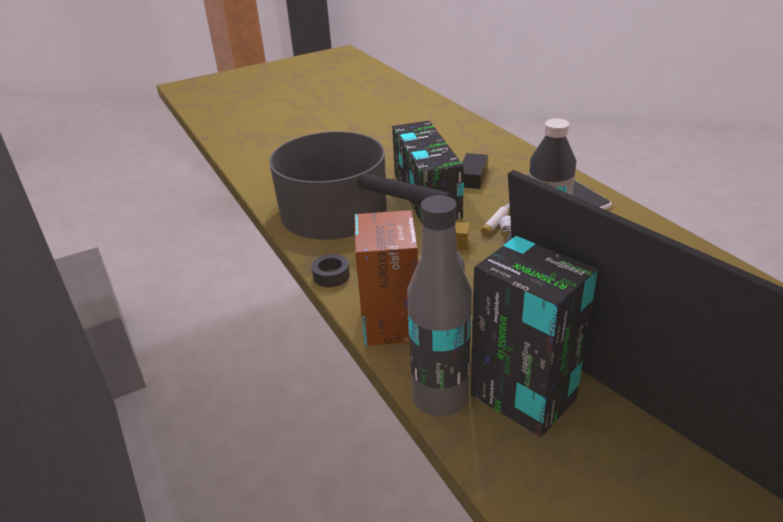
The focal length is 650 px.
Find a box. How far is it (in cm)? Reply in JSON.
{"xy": [529, 332], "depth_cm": 57.5}
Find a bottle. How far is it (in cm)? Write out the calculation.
Pixel: (440, 315)
Opposite edges: (408, 306), (471, 306)
Size in pixels = 471 - 408 = 63 px
Real size: about 5.7 cm
Distance from the camera = focal length * real size / size in pixels = 650 * 5.7 / 63 = 58.8 cm
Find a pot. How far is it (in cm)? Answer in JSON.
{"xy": [338, 197], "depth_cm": 90.3}
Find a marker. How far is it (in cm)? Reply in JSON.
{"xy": [495, 220], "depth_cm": 93.8}
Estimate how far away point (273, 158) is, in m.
0.967
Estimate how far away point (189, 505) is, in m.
1.631
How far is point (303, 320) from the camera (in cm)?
220.5
